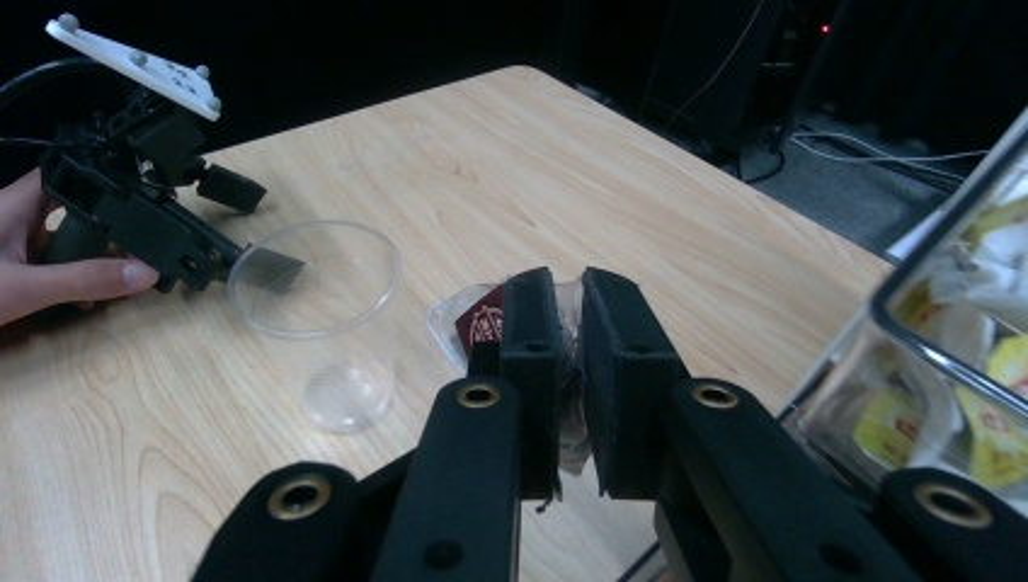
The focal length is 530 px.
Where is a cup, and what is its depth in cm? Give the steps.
Position in the image: (316, 275)
Edges: (313, 221), (313, 423)
Size in pixels = 423 - 221 = 202 px
Physical size: about 9.9 cm
Distance from the camera = focal length * physical size / size in pixels = 530 * 9.9 / 202 = 26.0 cm
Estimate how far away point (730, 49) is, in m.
1.340
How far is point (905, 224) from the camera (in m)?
1.501
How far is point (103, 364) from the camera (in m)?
0.291
